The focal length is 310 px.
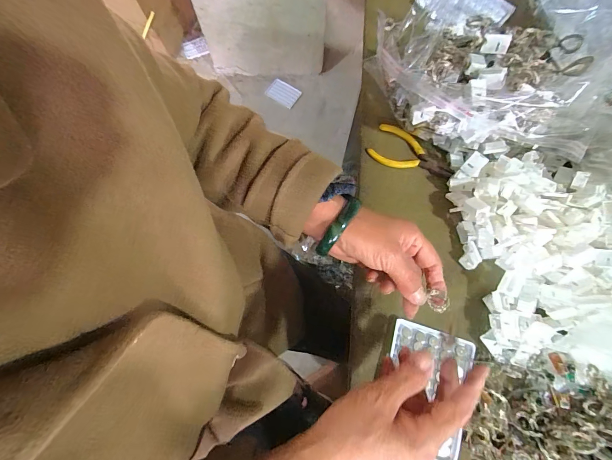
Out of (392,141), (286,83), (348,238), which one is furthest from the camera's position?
(286,83)

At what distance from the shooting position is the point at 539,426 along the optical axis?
32.3 centimetres

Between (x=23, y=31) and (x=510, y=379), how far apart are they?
487 mm

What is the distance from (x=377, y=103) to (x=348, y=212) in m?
0.225

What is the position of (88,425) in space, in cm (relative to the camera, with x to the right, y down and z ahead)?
(-12.0, 10.8, 17.1)

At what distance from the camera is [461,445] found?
32.8 centimetres

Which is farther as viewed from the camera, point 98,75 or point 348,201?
point 348,201

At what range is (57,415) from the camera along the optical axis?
0.121 m

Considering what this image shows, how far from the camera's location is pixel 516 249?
0.348 metres

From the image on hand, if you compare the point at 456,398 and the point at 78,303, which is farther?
the point at 456,398

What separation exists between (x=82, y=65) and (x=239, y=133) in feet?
0.523

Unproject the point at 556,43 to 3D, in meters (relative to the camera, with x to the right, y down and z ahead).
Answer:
(0.266, -0.198, 0.328)

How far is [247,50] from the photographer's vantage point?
1.131 m

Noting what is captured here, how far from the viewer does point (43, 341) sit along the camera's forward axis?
144 mm

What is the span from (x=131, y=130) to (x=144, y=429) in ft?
0.610

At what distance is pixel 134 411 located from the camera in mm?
193

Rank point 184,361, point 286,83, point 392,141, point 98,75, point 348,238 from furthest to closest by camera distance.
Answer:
point 286,83, point 392,141, point 348,238, point 184,361, point 98,75

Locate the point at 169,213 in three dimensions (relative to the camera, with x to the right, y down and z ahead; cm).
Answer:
(-8.9, -1.1, 20.2)

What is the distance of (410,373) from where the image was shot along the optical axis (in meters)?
0.246

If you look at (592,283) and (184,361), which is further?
(592,283)

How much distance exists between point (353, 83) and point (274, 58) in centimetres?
35.0

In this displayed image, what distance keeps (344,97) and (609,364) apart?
122.7 centimetres

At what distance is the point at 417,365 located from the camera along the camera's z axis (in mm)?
248
